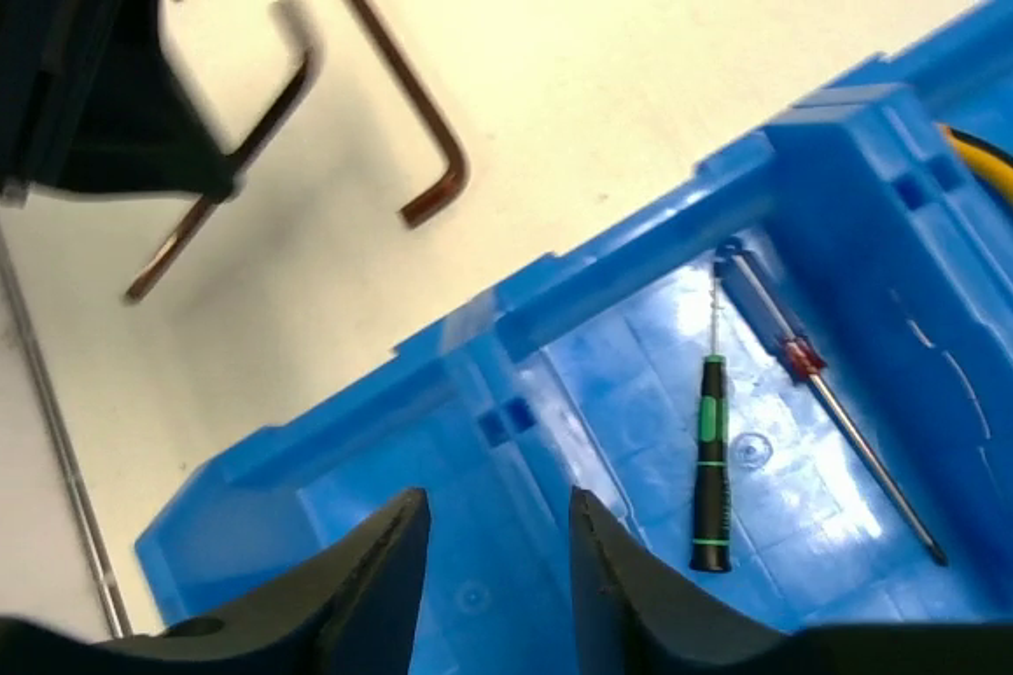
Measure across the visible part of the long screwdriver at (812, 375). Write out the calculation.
True size ≈ 16.6 cm
Edge pixels: (728, 255), (944, 563)
Size in pixels = √((944 − 728)² + (563 − 255)²) = 376 px
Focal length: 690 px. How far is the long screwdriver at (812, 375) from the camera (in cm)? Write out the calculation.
Depth = focal length × true size / size in pixels = 690 × 16.6 / 376 = 30.5 cm
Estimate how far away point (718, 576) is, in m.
0.316
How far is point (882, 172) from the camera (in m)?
0.212
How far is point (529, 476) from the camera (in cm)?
22.9
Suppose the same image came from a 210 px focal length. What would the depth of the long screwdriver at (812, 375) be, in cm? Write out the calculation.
Depth = focal length × true size / size in pixels = 210 × 16.6 / 376 = 9.3 cm
